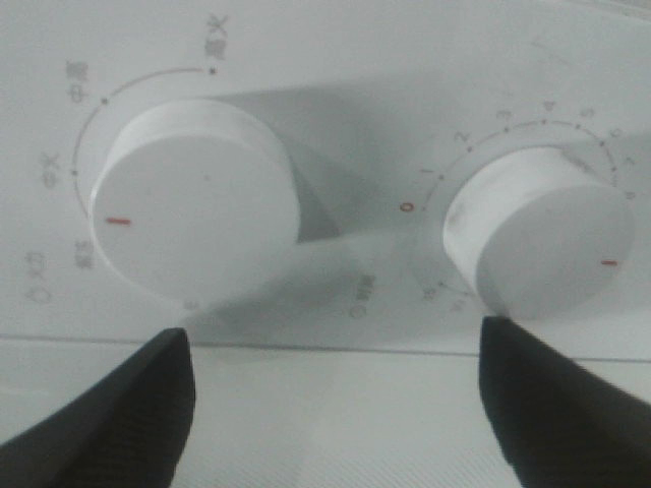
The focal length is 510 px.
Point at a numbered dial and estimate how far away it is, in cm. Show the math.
Position in the image: (539, 239)
Edge pixels: (469, 285), (600, 182)
Span in pixels = √((600 - 469)² + (285 - 182)²) = 167 px
Physical span ≈ 3.4 cm
Distance = focal length · physical span / span in pixels = 510 · 3.4 / 167 = 10.4 cm
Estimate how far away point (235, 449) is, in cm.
16.2
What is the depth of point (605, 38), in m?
0.102
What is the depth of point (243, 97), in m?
0.099
